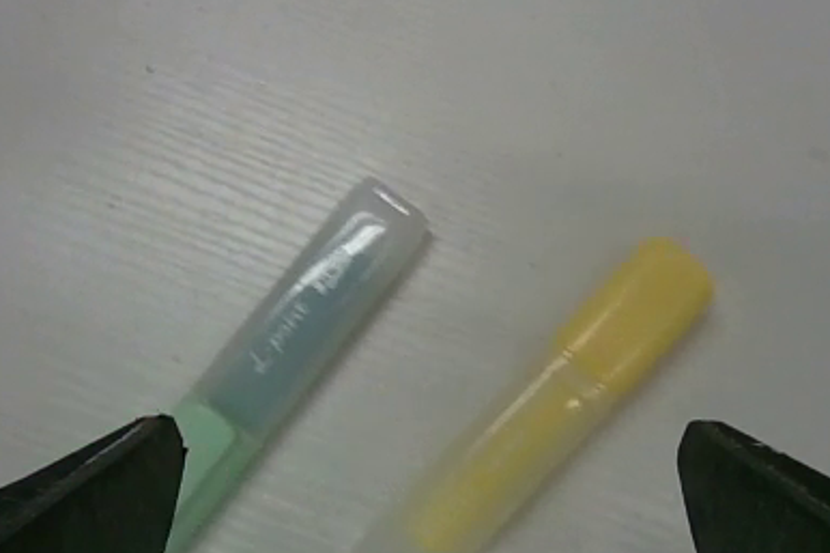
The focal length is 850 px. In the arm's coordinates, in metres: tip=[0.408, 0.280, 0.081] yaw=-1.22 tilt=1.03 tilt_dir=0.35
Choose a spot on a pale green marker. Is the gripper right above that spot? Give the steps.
Pale green marker: pixel (373, 235)
Going straight down, the gripper lands at: (429, 448)
Error right in the picture ≈ -0.014 m
Error up in the picture ≈ 0.054 m
Picture right, in the arm's axes = (cos(yaw), sin(yaw)) = (cos(-1.22), sin(-1.22)) = (0.344, -0.939)
Picture up, in the arm's axes = (-sin(yaw), cos(yaw)) = (0.939, 0.344)
Move = error right × picture right + error up × picture up = -0.014 × (0.344, -0.939) + 0.054 × (0.939, 0.344) = (0.046, 0.032) m
Goal = tip + move = (0.408, 0.280) + (0.046, 0.032) = (0.454, 0.312) m
Distance to move = √(0.046² + 0.032²) = 0.056 m
Lined up (within 0.02 m)? 0.056 ≥ 0.02, so no
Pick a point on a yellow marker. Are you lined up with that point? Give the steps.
Yellow marker: pixel (659, 291)
Going straight down, the gripper lands at: (429, 448)
Error right in the picture ≈ 0.058 m
Error up in the picture ≈ 0.039 m
Picture right, in the arm's axes = (cos(yaw), sin(yaw)) = (cos(-1.22), sin(-1.22)) = (0.344, -0.939)
Picture up, in the arm's axes = (-sin(yaw), cos(yaw)) = (0.939, 0.344)
Move = error right × picture right + error up × picture up = 0.058 × (0.344, -0.939) + 0.039 × (0.939, 0.344) = (0.057, -0.041) m
Goal = tip + move = (0.408, 0.280) + (0.057, -0.041) = (0.465, 0.239) m
Distance to move = √(0.057² + (-0.041)²) = 0.070 m
Lined up (within 0.02 m)? 0.070 ≥ 0.02, so no
